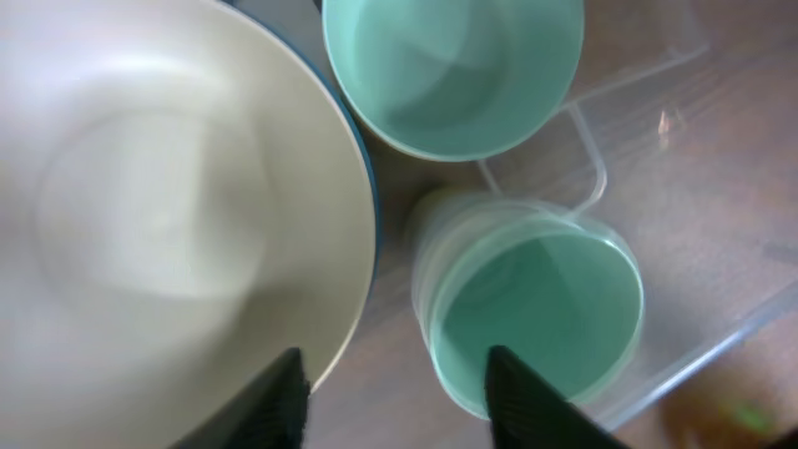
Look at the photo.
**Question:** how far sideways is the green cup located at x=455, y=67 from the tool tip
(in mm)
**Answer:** 31mm right

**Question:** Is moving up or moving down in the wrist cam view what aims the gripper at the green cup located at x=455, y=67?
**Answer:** up

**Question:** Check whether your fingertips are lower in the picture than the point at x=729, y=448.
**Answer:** no

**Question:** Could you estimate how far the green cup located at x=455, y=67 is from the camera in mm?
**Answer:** around 222mm

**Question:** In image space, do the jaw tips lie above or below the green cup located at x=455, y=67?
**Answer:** below

